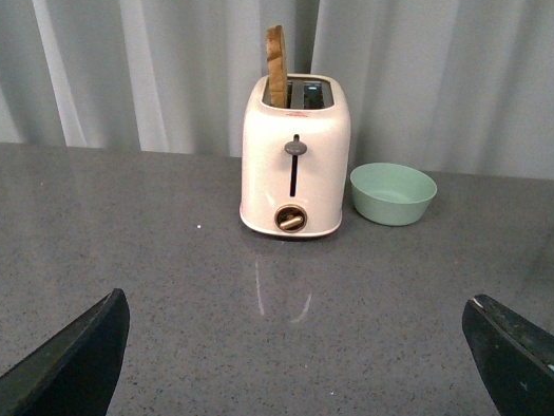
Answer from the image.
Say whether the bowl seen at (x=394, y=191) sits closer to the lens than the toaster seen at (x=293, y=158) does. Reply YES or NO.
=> NO
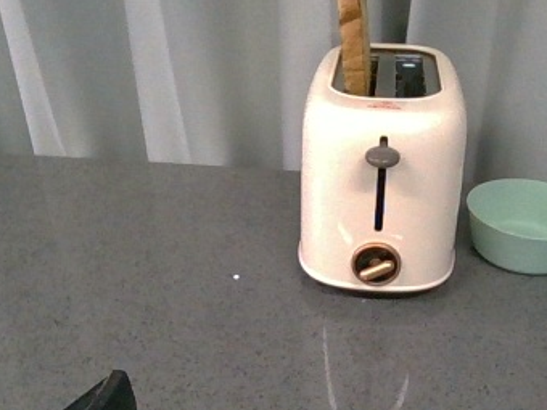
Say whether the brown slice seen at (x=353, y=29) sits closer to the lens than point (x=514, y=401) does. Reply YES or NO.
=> NO
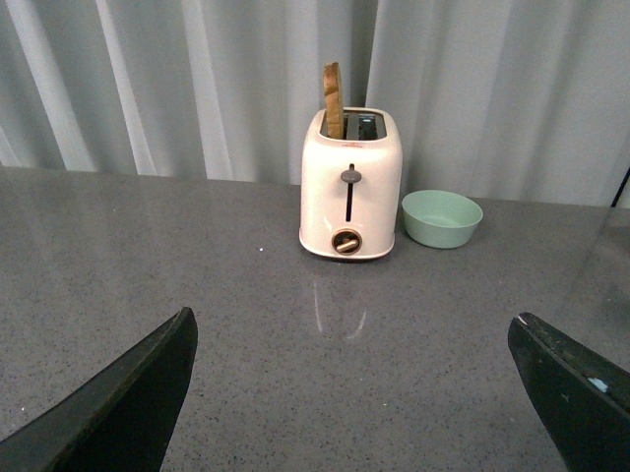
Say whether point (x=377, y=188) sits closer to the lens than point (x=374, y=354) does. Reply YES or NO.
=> NO
